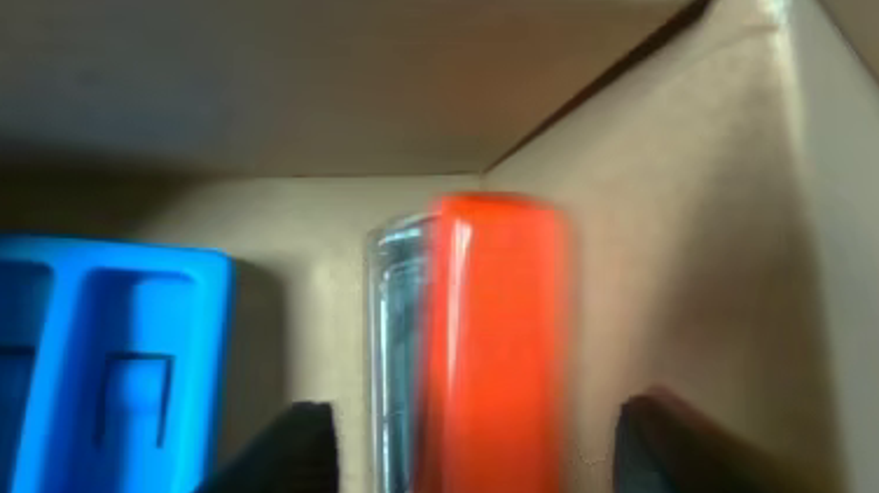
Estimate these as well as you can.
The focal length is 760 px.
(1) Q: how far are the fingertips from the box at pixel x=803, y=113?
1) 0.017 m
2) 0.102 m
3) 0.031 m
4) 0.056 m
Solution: 4
